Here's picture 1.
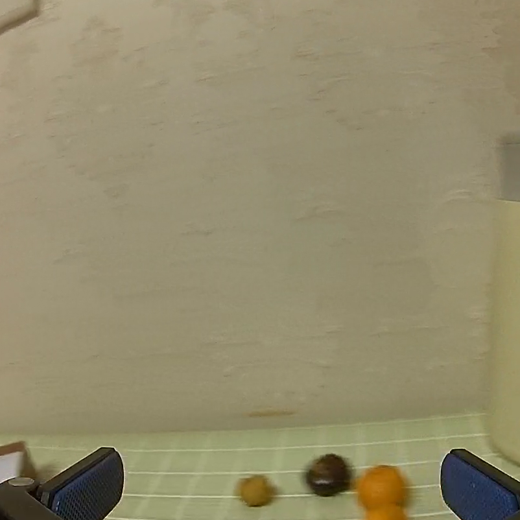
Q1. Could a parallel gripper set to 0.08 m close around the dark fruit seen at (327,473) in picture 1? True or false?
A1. True

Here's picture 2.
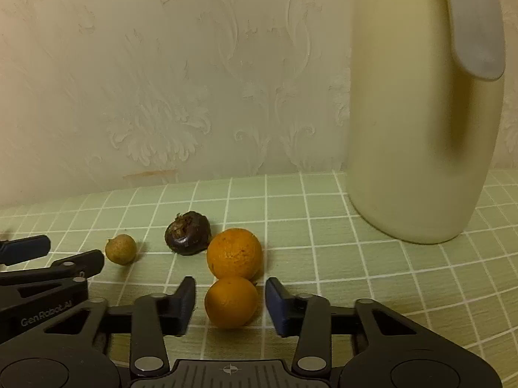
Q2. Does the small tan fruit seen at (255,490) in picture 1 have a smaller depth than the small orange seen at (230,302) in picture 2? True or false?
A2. False

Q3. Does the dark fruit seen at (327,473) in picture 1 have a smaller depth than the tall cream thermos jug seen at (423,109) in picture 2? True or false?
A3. False

